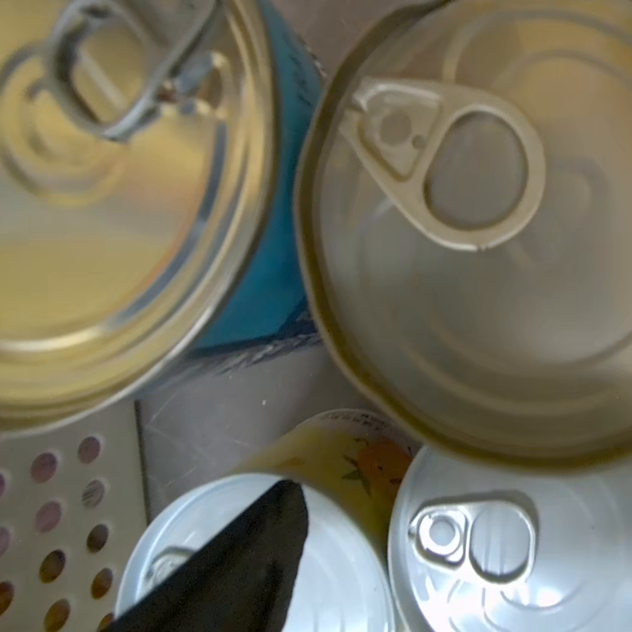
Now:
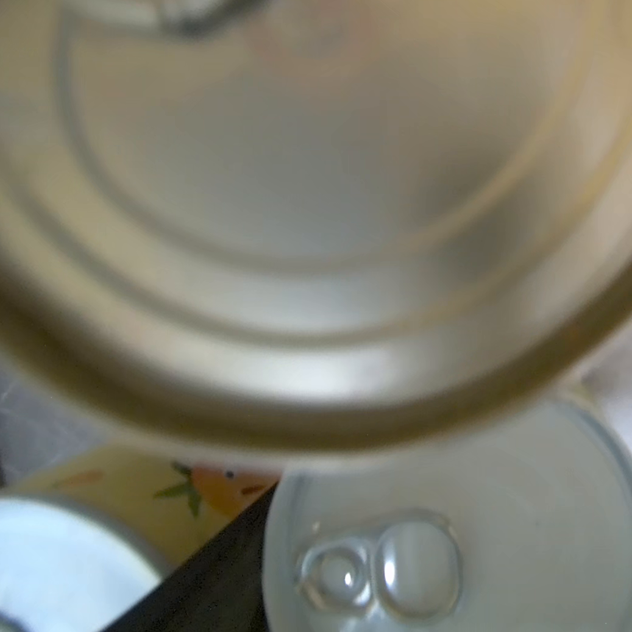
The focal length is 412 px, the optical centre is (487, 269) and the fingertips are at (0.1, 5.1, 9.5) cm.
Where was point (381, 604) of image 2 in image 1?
[469, 564]
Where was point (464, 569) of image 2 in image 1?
[535, 547]
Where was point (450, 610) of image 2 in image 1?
[519, 576]
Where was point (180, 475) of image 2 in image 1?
[351, 464]
